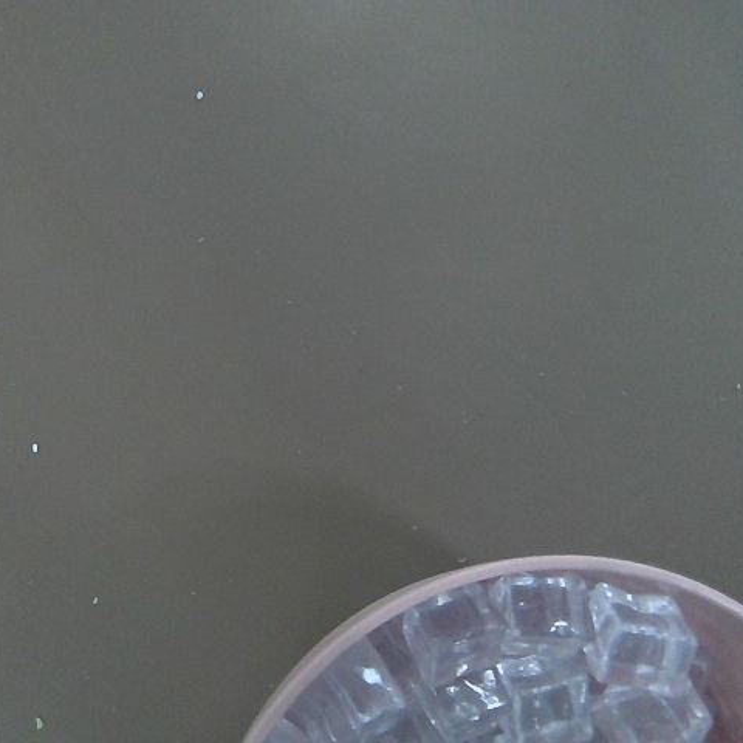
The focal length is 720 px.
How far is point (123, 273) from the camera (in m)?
0.282
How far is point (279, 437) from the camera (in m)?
0.282
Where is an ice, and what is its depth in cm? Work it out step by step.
Position in the image: (644, 646)
Edge pixels: (631, 684), (648, 594)
Size in pixels = sqrt((648 - 631)^2 + (684 - 594)^2) = 92 px
Physical size ≈ 2.7 cm
Distance = focal length * physical size / size in pixels = 720 * 2.7 / 92 = 21.1 cm
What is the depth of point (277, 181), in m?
0.294
